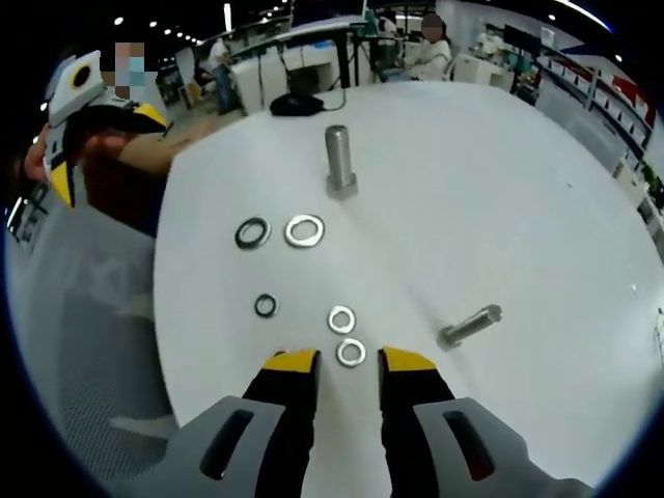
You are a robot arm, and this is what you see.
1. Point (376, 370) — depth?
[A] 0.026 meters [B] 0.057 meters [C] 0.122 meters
C
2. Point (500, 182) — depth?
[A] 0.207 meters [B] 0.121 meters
A
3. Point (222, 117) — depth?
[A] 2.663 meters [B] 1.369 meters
A
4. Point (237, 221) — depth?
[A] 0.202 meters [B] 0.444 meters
A
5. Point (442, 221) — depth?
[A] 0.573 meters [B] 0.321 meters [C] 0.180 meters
C
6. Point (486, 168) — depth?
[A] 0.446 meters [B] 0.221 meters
B
